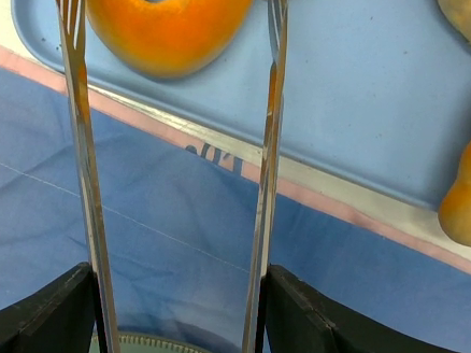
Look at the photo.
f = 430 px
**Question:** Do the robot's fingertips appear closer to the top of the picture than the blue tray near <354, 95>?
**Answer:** No.

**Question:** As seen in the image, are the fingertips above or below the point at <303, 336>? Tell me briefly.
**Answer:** The fingertips appear above the point at <303, 336> in the image.

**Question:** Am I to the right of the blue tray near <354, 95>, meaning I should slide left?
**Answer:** no

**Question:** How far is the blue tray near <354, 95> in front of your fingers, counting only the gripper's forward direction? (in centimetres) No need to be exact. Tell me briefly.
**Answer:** 11cm ahead.

